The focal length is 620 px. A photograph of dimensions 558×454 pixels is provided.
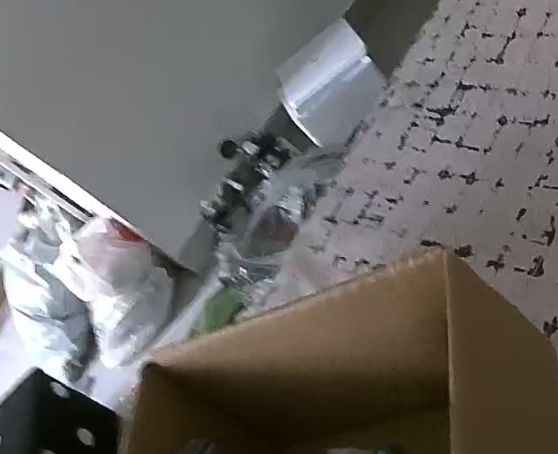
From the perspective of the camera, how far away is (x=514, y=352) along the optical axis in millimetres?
185

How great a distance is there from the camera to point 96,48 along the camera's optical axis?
3.871 ft

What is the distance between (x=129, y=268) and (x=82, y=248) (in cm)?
11.2

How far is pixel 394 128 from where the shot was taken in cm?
37.7

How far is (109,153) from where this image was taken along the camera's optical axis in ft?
4.05

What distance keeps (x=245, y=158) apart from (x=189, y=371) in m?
1.03

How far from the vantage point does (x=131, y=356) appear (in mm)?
1344

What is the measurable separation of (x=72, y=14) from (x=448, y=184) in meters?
1.03

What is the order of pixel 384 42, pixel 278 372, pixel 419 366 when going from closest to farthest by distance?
pixel 419 366 < pixel 278 372 < pixel 384 42

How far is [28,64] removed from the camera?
111.2 centimetres

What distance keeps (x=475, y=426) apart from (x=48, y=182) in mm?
1374

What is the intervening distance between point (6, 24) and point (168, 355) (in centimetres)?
104.2

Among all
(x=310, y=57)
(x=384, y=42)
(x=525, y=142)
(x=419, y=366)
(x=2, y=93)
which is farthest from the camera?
(x=384, y=42)

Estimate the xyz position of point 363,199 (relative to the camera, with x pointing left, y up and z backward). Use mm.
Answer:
(-49, 17, -364)

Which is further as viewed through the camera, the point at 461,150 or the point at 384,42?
the point at 384,42

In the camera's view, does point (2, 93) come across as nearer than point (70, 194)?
Yes

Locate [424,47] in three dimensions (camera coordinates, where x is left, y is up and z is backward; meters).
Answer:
(-0.098, 0.125, -0.407)

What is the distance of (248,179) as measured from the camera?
4.139 feet

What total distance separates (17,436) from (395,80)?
98.3cm

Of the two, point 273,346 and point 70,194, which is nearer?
point 273,346

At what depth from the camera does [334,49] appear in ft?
4.10

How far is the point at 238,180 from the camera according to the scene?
1.27 meters

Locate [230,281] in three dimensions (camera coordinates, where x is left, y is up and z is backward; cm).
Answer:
(8.8, -9.8, -113.0)
